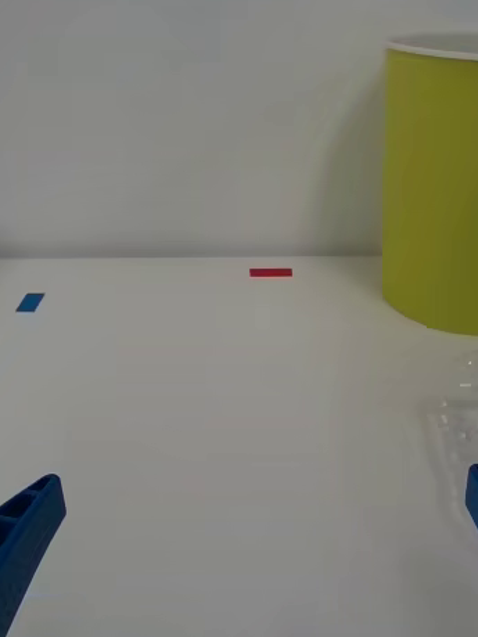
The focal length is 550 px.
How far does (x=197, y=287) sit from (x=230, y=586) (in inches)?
13.25

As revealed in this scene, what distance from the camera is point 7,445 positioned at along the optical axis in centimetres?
38.5

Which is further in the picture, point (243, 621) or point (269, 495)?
point (269, 495)

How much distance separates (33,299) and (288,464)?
33.1 centimetres

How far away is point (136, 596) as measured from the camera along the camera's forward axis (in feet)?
0.94

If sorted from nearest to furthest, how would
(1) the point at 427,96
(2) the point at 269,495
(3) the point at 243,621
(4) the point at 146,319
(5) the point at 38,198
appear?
(3) the point at 243,621 < (2) the point at 269,495 < (1) the point at 427,96 < (4) the point at 146,319 < (5) the point at 38,198

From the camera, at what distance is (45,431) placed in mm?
396

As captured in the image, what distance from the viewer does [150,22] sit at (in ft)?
1.70

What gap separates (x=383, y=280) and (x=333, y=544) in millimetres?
307

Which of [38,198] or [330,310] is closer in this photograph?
[330,310]

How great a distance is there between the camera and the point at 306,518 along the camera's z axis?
0.32 m

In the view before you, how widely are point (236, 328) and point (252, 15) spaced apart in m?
0.29

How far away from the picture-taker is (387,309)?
527mm

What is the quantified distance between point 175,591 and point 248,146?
43.7 centimetres

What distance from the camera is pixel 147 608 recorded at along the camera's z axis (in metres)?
0.28

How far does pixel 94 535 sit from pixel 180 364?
169 mm

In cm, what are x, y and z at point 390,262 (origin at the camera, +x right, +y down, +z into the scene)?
(14.5, -5.4, 51.7)

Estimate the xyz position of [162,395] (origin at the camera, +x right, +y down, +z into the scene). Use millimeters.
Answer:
(-59, 60, 427)

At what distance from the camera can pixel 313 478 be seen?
0.35 meters

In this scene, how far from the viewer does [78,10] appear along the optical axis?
20.29 inches

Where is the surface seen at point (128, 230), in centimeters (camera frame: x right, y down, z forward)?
(-12.5, -10.0, 62.9)

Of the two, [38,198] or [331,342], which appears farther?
[38,198]

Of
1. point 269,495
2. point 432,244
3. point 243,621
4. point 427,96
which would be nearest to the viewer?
point 243,621
